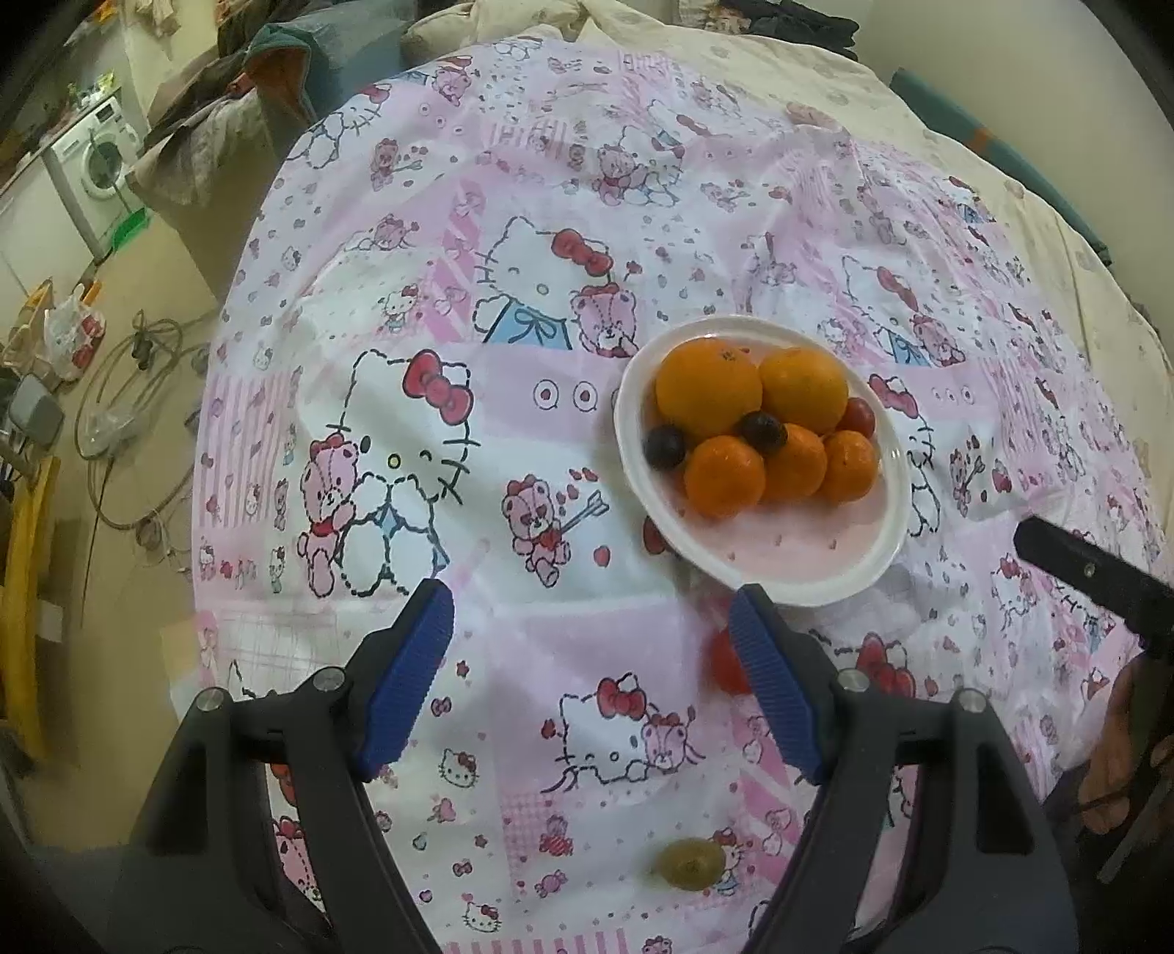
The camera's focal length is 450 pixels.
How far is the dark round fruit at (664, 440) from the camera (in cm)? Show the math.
Physical size ≈ 2.5 cm
Edge pixels: (664, 424), (664, 470)
Size in pixels = 470 − 424 = 46 px
Depth = focal length × physical size / size in pixels = 450 × 2.5 / 46 = 24.5 cm
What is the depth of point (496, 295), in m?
0.270
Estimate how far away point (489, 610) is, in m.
0.193
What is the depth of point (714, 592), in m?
0.218
